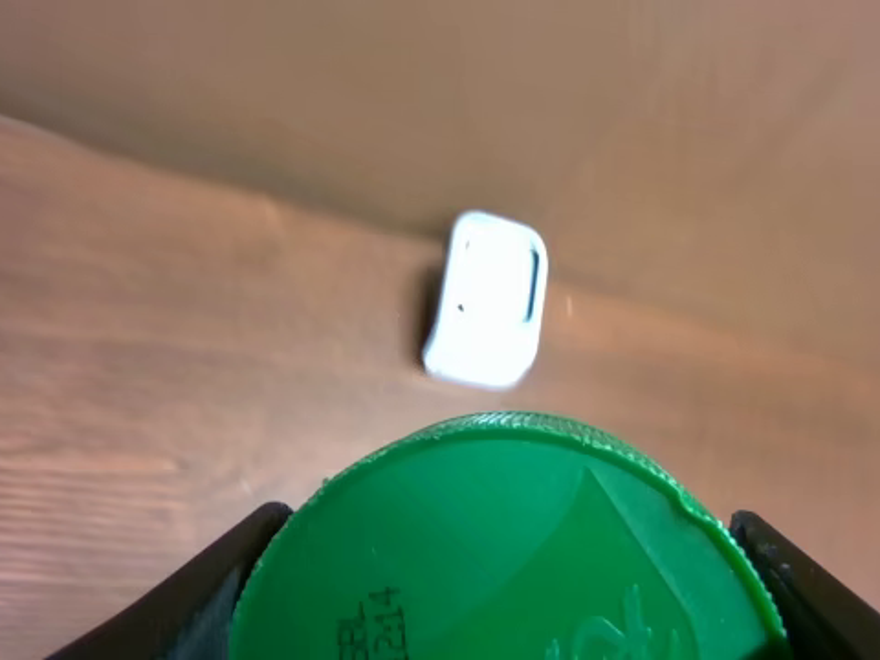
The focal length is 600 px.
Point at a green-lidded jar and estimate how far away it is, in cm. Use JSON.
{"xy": [506, 541], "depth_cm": 6.6}
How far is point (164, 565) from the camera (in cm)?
37.9
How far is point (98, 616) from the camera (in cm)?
35.3
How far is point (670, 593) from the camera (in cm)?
6.4
